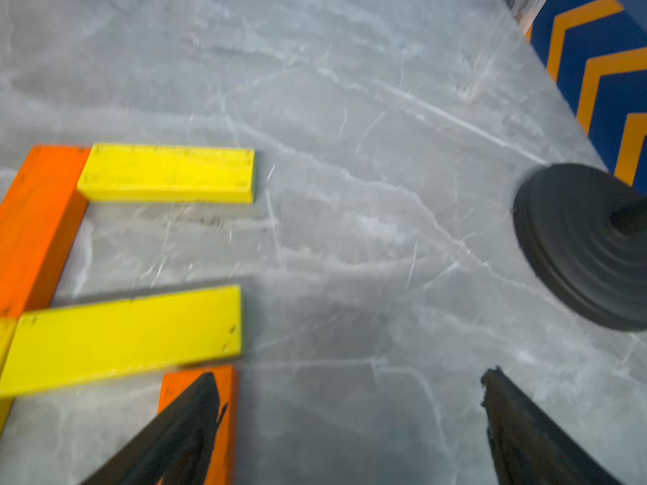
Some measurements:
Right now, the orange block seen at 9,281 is 160 mm from the gripper tips.
